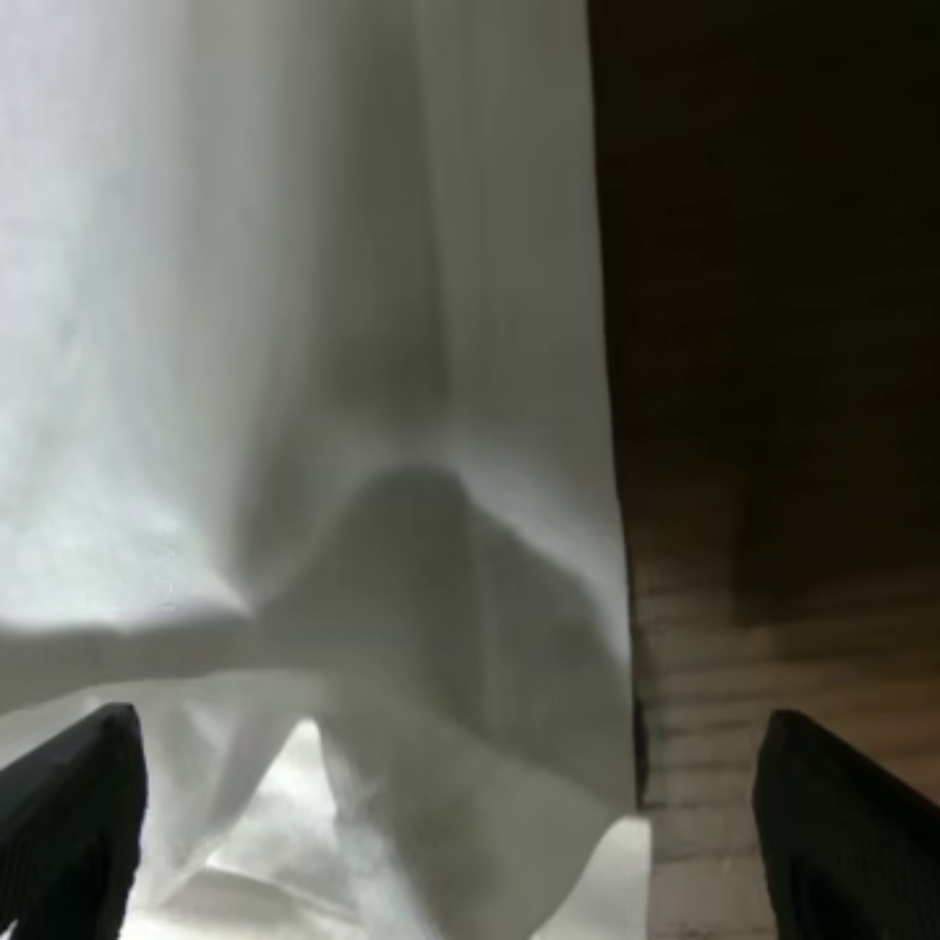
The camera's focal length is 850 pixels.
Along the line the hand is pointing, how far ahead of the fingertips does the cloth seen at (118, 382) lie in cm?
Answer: 3
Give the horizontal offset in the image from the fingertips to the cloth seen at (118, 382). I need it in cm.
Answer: left: 4
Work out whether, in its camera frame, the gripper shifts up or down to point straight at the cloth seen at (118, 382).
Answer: up
